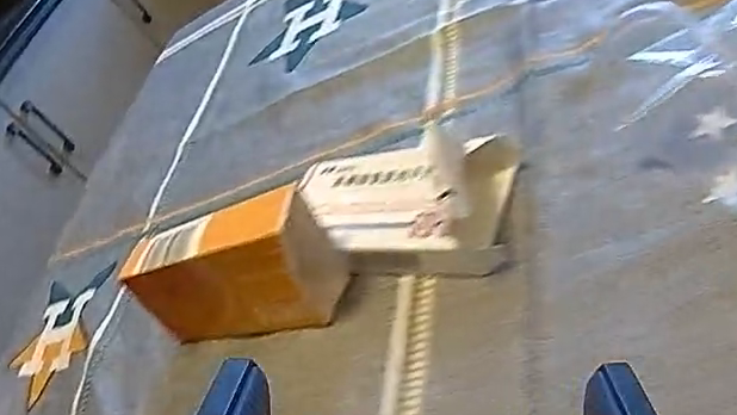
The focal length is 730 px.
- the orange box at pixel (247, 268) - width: 55 millimeters.
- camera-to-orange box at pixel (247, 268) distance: 285 millimeters.
